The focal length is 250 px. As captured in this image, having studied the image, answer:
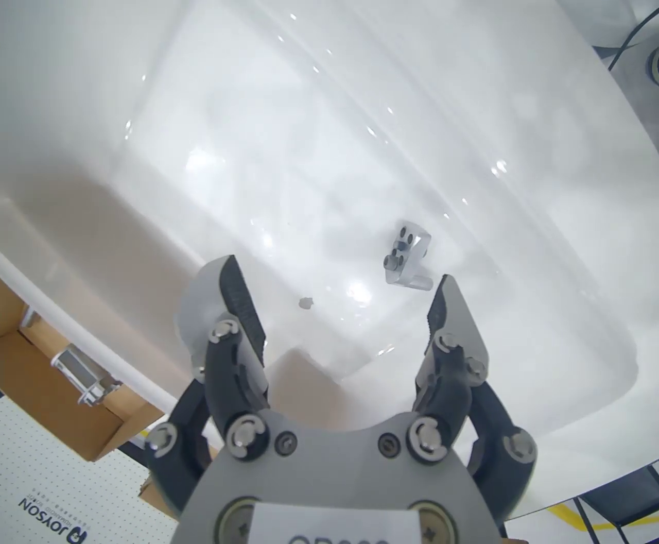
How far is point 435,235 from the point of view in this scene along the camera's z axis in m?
0.17

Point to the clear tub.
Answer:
[154,154]

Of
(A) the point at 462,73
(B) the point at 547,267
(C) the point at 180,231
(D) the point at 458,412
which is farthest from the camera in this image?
(C) the point at 180,231

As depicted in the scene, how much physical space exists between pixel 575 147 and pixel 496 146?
0.05m

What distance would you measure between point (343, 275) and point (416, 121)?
0.11 metres

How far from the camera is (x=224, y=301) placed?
3.89 inches

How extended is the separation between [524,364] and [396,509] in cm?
20.9

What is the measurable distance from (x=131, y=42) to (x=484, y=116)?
0.23 meters

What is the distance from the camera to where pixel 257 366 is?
0.300 ft

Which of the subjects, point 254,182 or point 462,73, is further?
point 254,182

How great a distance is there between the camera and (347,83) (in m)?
0.14

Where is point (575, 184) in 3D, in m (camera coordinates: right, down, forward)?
(0.153, -0.055, 0.138)

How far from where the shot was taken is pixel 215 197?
0.18m

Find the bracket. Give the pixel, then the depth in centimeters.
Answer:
(406, 252), 15.7 centimeters

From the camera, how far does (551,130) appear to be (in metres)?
0.13

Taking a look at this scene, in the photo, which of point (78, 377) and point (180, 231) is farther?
point (78, 377)

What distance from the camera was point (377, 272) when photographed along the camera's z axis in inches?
7.21

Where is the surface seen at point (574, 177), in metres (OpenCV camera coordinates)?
(0.151, -0.058, 0.136)

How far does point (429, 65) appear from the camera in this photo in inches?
5.03
